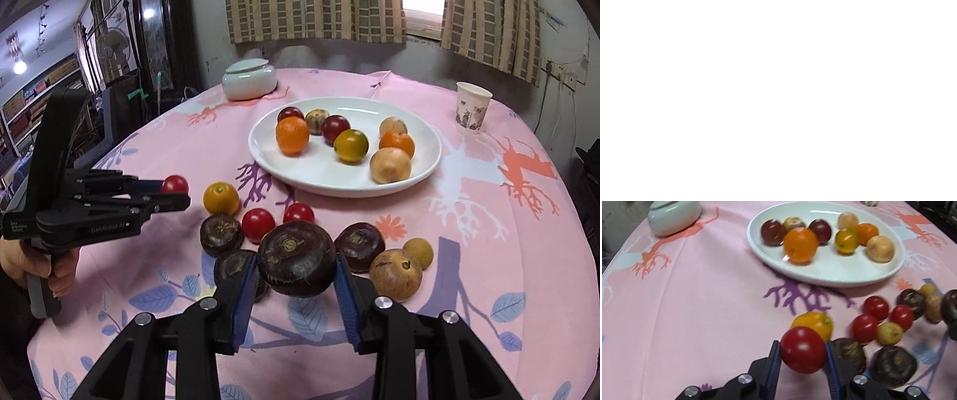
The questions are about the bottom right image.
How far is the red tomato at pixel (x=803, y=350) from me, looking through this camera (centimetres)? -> 10.3 cm.
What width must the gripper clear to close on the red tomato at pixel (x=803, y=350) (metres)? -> 0.028 m.
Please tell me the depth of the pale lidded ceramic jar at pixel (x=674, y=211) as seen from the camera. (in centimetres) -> 27.1 cm.
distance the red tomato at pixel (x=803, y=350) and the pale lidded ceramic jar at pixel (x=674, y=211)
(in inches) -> 14.8 in.
